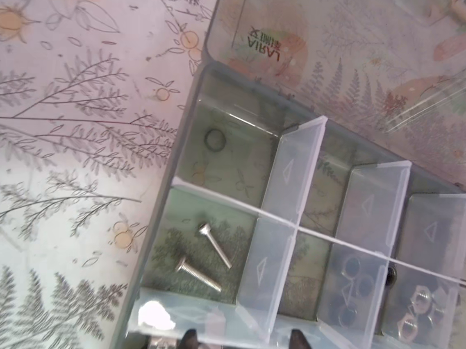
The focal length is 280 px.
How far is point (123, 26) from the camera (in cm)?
17.4
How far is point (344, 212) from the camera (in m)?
0.22
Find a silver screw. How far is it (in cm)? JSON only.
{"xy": [203, 230], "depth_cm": 18.9}
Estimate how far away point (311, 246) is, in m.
0.22
